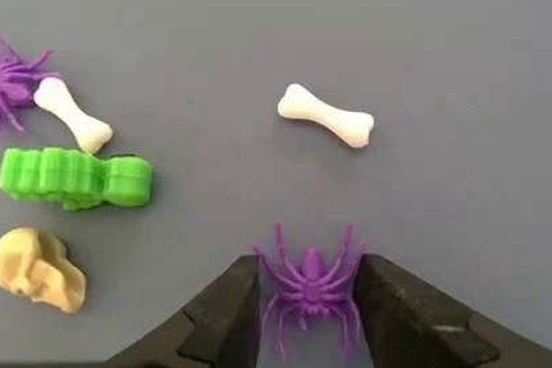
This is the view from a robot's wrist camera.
If a person described the cream skull as being to the left of the purple spider here, did they make an error?
No.
If the image were flipped left-to-right, on which side of the white bone would the green trinket be, right or left?
Right.
When passing the cream skull over to the white bone, does the object travel rightward in the photo?
Yes.
In the camera view, is neither 'the gripper is left of the green trinket' nor 'the green trinket is right of the gripper' false?
No.
